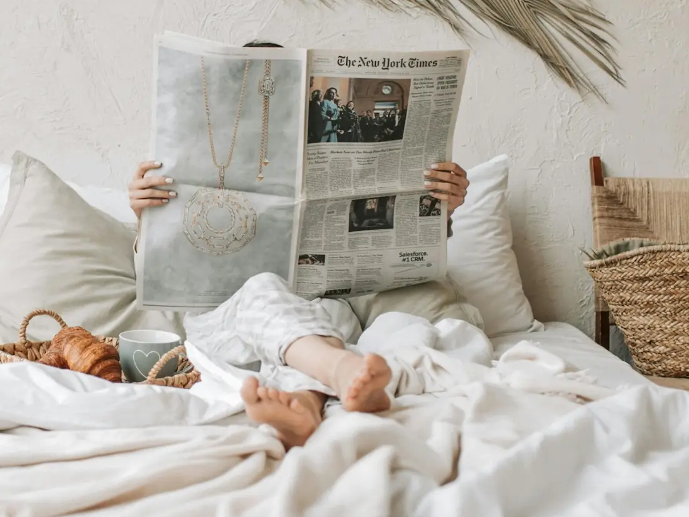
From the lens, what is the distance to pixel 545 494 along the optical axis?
1040 mm

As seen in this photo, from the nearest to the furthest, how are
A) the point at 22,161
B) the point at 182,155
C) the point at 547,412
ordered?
1. the point at 547,412
2. the point at 182,155
3. the point at 22,161

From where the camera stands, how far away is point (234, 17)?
2.37 metres

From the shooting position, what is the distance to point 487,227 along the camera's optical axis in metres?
2.27

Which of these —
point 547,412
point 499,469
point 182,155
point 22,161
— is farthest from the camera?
point 22,161

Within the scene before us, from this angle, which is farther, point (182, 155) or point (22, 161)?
point (22, 161)

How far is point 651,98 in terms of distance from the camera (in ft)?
8.03

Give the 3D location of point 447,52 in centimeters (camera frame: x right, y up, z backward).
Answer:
(17, 35, -177)

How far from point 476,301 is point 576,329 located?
29cm

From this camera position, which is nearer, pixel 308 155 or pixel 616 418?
pixel 616 418

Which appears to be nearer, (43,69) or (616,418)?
(616,418)

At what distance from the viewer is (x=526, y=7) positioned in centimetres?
240

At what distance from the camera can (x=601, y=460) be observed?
111cm

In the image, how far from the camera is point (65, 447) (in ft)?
3.68

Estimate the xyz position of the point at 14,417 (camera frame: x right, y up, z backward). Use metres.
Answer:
(-0.38, -0.18, -1.20)

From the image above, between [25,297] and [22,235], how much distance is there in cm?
14

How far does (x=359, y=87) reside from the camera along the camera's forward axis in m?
1.74

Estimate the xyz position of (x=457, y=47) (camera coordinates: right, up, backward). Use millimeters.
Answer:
(261, 488, -2418)

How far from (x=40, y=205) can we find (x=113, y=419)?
98cm

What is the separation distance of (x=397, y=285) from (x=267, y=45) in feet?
1.67

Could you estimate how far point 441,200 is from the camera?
6.16ft

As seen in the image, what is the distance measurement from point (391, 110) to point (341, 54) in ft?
0.44

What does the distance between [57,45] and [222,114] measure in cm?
82
